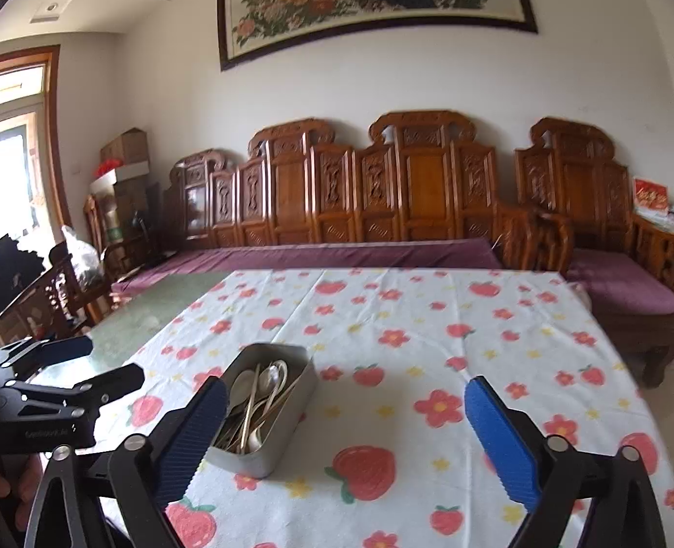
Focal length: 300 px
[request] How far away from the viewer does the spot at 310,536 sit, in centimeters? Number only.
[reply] 21.6
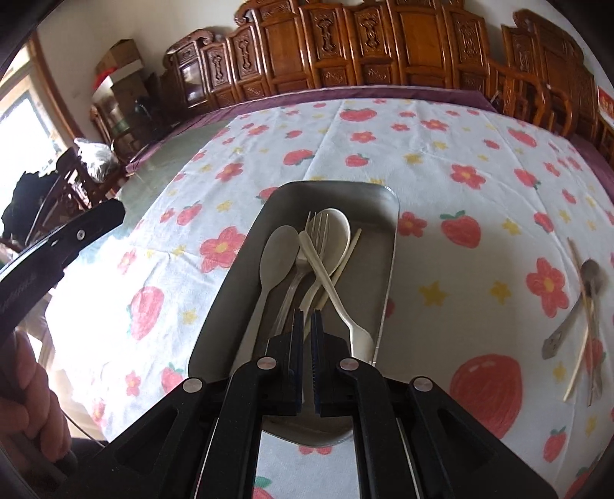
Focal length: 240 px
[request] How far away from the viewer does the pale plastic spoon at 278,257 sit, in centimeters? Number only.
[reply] 22.6
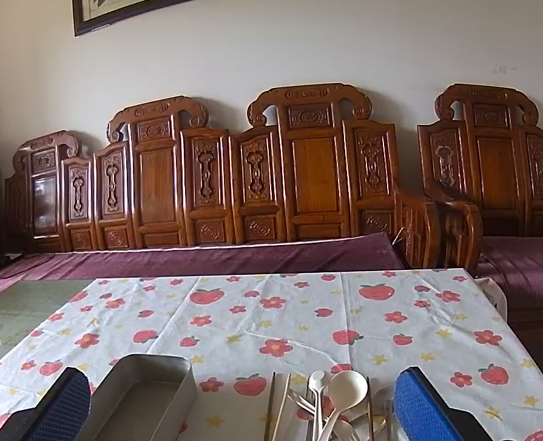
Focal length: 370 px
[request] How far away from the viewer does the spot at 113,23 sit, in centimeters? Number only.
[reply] 158.7
